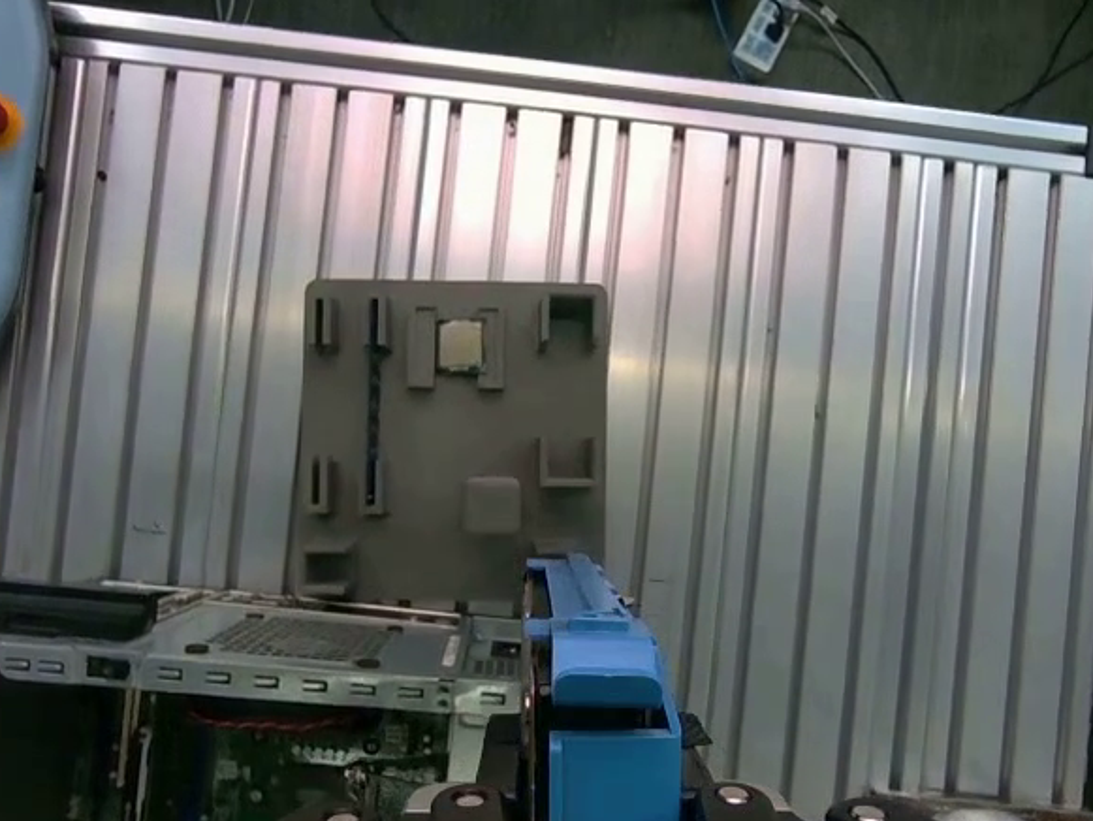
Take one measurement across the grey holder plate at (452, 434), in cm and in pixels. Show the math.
True span ≈ 22.0 cm
Edges: (441, 605), (454, 284)
Span in the image = √((454 − 441)² + (605 − 284)²) = 321 px
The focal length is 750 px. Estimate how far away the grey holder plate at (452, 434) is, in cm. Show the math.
Depth = focal length × true span ÷ span in the image = 750 × 22.0 ÷ 321 = 51.4 cm
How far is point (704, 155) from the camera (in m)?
0.532
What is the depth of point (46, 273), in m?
0.510
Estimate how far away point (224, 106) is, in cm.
52.0
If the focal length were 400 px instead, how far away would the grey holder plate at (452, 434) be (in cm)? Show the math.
Depth = focal length × true span ÷ span in the image = 400 × 22.0 ÷ 321 = 27.4 cm
